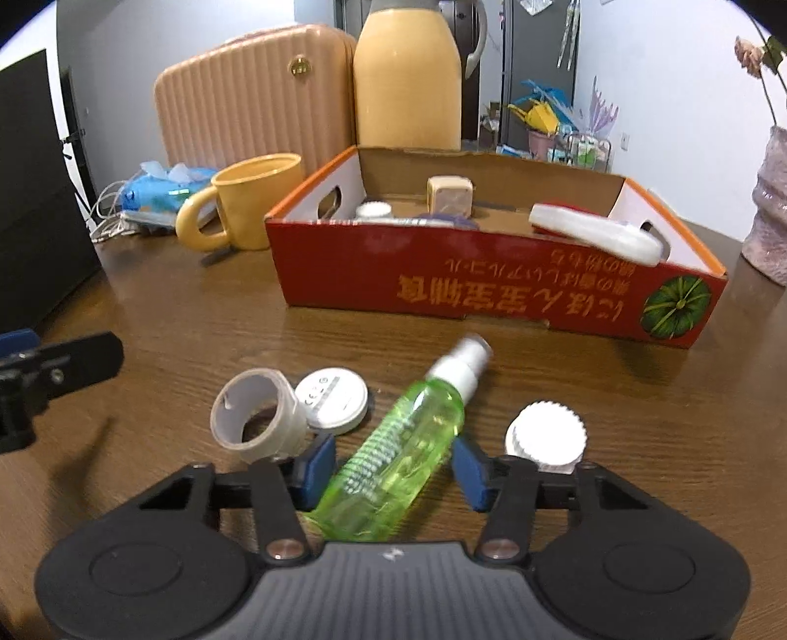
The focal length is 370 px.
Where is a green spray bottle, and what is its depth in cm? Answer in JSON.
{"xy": [404, 452], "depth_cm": 12.5}
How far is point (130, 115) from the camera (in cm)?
217.4
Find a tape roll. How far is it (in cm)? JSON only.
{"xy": [256, 419], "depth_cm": 19.2}
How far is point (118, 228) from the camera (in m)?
0.434
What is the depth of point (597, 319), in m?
0.221
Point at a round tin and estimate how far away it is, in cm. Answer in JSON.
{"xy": [332, 401], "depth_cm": 18.7}
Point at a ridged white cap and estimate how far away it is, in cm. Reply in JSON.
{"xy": [546, 437], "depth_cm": 15.9}
